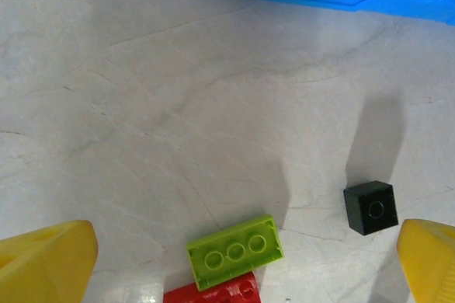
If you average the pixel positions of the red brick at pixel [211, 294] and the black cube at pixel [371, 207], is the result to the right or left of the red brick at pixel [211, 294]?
right
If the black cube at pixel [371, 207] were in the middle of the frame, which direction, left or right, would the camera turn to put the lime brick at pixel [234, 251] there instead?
left
